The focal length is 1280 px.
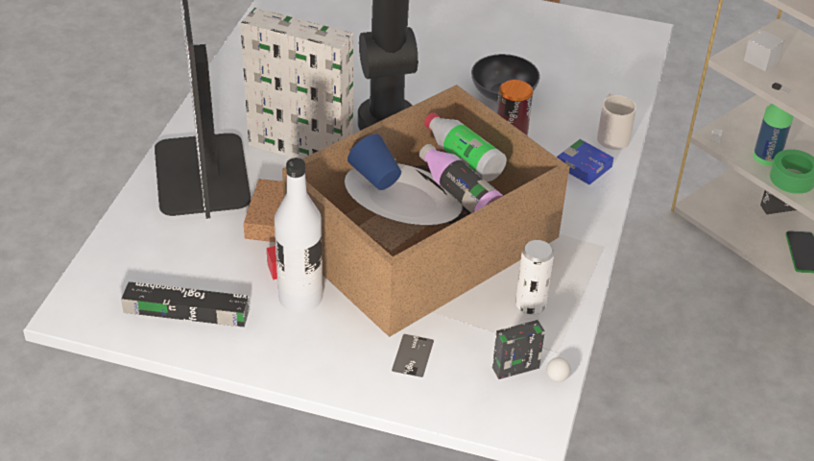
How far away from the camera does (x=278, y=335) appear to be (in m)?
2.16

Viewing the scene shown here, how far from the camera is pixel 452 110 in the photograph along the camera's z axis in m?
2.42

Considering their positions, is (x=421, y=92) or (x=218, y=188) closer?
(x=218, y=188)

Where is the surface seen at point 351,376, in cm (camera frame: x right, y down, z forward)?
(-9.0, 23.8, 210.1)

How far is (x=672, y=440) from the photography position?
2.87m

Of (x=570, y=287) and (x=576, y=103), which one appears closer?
(x=570, y=287)

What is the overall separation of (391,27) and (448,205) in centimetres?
36.6

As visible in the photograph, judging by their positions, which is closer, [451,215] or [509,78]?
[451,215]

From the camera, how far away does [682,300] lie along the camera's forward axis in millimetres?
3187

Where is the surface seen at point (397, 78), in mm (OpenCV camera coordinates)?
(-18, -293, 2472)

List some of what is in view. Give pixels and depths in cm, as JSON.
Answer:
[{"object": "box", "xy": [517, 349], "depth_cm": 206.7}, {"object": "can", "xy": [515, 104], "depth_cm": 246.7}]

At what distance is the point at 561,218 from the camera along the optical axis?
7.622 feet

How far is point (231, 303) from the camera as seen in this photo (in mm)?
2164

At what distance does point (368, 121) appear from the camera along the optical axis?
2535mm

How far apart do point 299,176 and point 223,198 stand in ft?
1.34

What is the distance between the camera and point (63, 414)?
286.8 centimetres

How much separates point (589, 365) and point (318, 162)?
1064mm

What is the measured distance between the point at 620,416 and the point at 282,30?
121.2cm
